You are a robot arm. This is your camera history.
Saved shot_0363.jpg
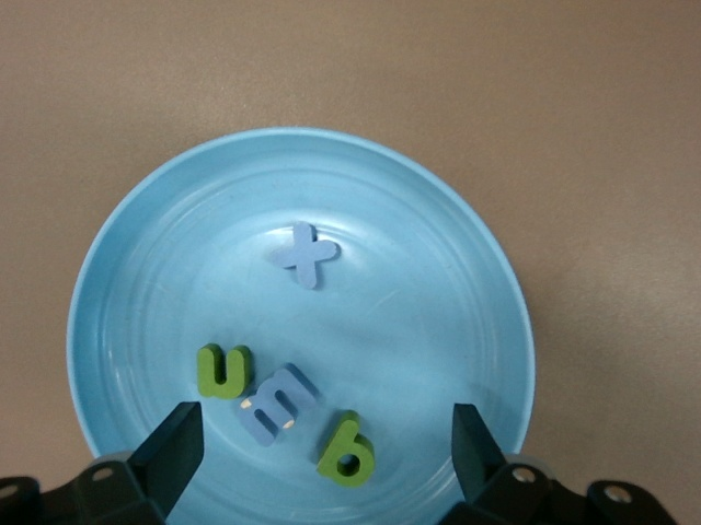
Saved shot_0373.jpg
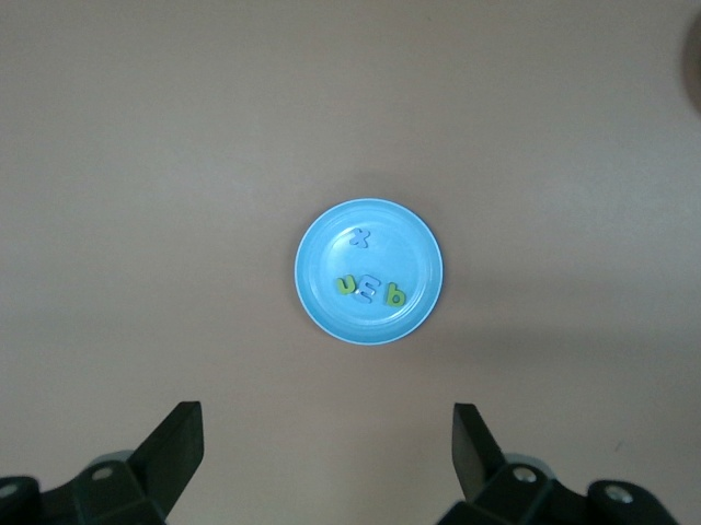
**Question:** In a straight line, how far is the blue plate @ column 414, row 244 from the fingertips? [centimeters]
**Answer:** 44.1 centimetres

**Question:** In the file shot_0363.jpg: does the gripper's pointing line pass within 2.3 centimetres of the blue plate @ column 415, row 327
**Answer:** No

